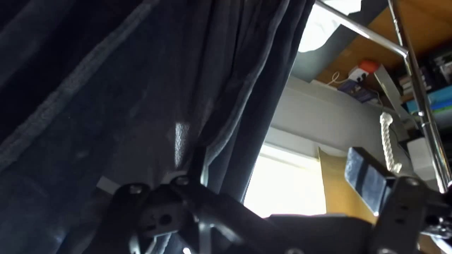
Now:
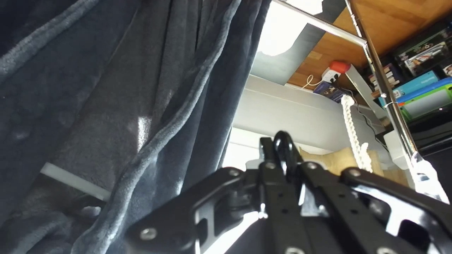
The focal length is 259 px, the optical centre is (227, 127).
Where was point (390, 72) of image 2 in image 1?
[422, 77]
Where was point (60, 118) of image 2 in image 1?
[114, 135]
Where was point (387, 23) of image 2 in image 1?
[427, 24]
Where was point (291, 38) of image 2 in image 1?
[324, 37]
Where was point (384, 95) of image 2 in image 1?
[422, 113]
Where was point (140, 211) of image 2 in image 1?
hidden
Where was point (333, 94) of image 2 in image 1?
[359, 93]
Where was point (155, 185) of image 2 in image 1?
hidden
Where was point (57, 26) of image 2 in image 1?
[115, 42]
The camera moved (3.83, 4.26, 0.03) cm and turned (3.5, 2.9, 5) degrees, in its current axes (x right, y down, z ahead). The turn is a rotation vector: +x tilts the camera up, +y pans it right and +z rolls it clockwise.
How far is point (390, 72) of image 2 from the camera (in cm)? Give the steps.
In image 1: (422, 77)
Lens distortion: small
Without the rotation = (422, 77) rotated by (-3.5, -2.9, -5) degrees = (396, 79)
Shift in y = 79 - 72 = 7 px, too small to triangulate
Depth ≈ 169.6 cm
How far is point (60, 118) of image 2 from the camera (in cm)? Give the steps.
In image 1: (114, 135)
Lens distortion: small
Without the rotation = (114, 135) rotated by (-3.5, -2.9, -5) degrees = (99, 162)
Shift in y = 162 - 118 = 44 px
Pixels from centre = 162 - 127 = 35 px
Depth = (focal length × move down - pixels from centre × move ahead) / shift = (259 × 4.26 - 35 × 0.03) / 44 = (1103.34 - 1.05) / 44 = 1102.29 / 44 = 25.1 cm
